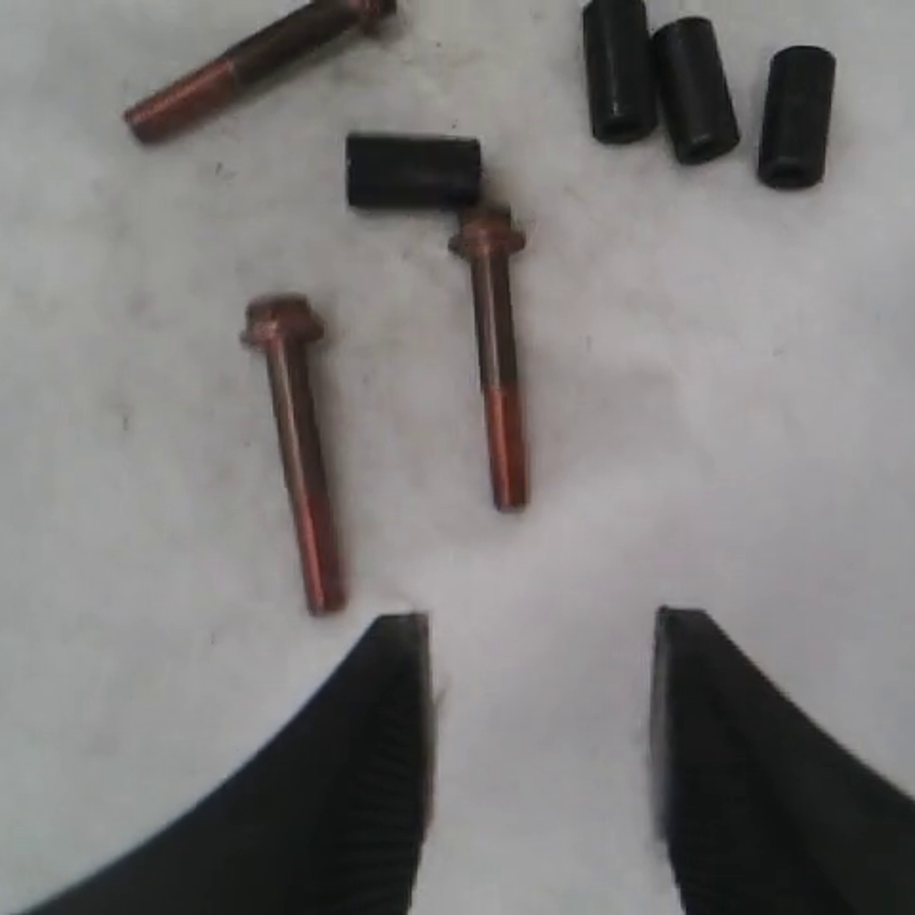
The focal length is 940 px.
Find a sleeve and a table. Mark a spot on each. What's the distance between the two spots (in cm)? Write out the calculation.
Sleeve: at (414, 172), depth ≈ 23.0 cm
Table: at (912, 477), depth ≈ 25.5 cm
Gap in the image plane ≈ 15.2 cm
Depth gap = 25.5 - 23.0 = 2.5 cm
Distance = sqrt(gap in the image plane^2 + depth gap^2) = sqrt(15.2^2 + 2.5^2) = 15.4 cm
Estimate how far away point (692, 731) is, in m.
0.095
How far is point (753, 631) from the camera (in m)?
0.241
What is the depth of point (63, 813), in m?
0.207
